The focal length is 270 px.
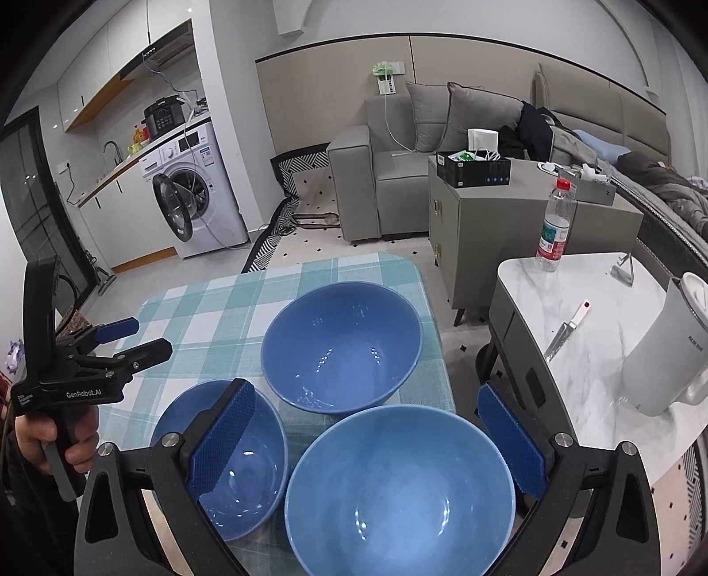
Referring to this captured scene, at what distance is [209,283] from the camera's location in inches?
21.14

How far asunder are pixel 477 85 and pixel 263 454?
2.11 m

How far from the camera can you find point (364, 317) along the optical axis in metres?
0.33

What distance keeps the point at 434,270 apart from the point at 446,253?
335 millimetres

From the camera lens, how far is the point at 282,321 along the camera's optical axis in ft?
1.01

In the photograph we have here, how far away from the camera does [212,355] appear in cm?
38.7

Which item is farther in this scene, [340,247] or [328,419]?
[340,247]

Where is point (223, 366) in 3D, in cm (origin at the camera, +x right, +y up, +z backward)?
(-22.0, -9.1, -36.9)

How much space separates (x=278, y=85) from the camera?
1317 millimetres

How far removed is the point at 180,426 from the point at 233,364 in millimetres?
150

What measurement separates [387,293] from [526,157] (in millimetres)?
1273

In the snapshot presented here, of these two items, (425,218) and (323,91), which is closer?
(425,218)

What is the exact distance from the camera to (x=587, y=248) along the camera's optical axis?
2.019 ft

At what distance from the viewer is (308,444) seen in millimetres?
276

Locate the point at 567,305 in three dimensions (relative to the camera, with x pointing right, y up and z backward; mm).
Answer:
(435, 4, -469)

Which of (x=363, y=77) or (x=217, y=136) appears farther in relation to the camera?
(x=363, y=77)

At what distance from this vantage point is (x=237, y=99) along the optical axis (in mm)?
1078

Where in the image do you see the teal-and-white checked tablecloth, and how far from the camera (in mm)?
(213, 310), 469 mm
